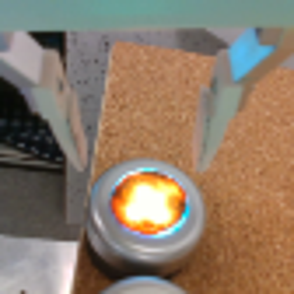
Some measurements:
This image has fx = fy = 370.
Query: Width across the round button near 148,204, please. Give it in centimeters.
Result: around 6.4 cm
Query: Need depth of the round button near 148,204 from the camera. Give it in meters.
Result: around 0.201 m
